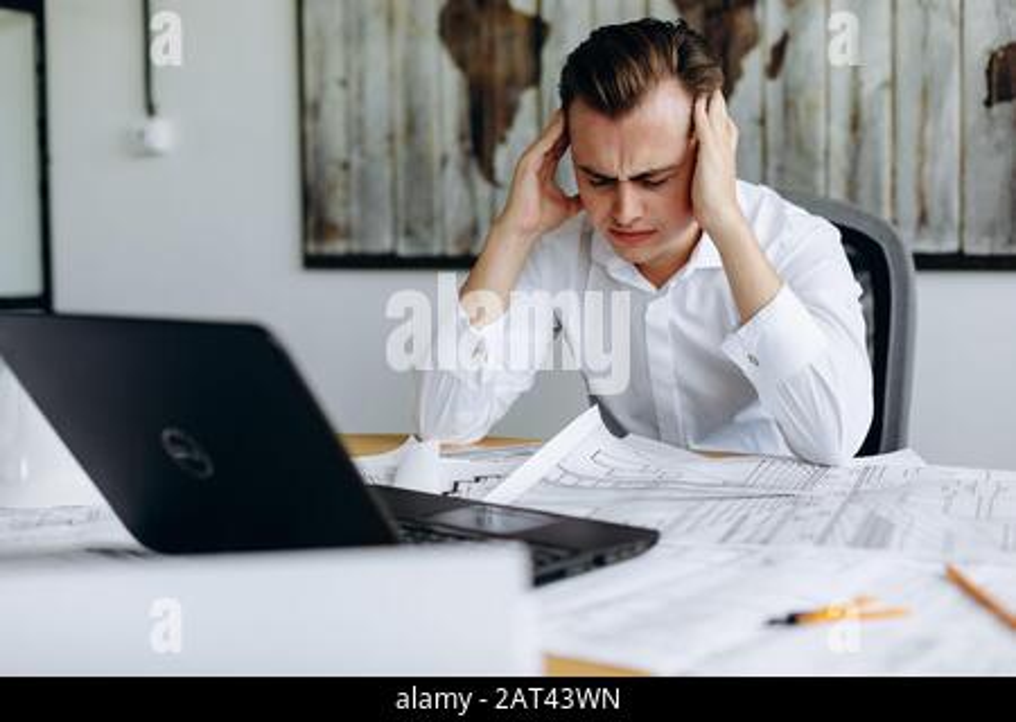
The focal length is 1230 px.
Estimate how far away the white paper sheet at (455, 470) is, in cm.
123.4
